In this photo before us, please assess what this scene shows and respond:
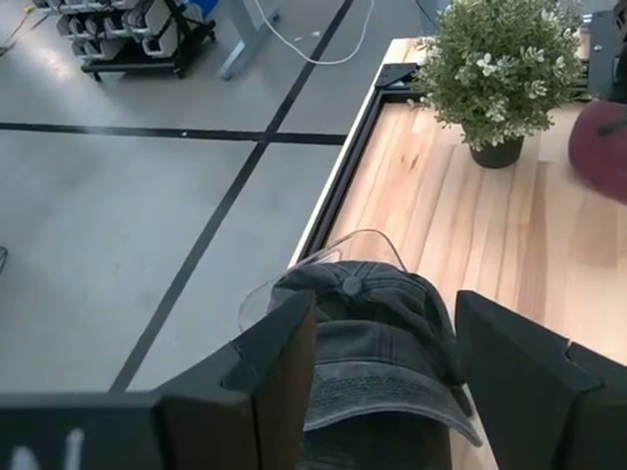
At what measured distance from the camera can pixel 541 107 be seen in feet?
1.346

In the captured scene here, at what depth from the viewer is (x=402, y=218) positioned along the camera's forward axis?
557 mm

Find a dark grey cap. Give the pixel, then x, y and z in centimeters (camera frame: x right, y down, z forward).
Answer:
(366, 325), at (4.2, 7.1, 32.7)

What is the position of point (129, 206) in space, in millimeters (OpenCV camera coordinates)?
(-941, -145, 2268)

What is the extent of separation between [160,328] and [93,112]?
6.576ft

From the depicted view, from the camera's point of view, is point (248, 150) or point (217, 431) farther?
point (248, 150)

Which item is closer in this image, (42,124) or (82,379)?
(82,379)

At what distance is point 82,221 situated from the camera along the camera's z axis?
2.322m

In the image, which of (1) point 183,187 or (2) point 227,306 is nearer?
(2) point 227,306

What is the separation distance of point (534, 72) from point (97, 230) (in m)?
2.259

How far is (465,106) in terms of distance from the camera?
45.0 centimetres

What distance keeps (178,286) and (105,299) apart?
1.189 feet

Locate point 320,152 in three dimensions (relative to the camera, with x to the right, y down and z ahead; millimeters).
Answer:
(39, -395, 2029)

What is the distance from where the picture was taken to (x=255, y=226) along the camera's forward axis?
1.877 metres

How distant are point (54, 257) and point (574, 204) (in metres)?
2.362

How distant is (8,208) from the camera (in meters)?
2.636

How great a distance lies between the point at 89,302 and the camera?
76.24 inches

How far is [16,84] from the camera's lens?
149.00 inches
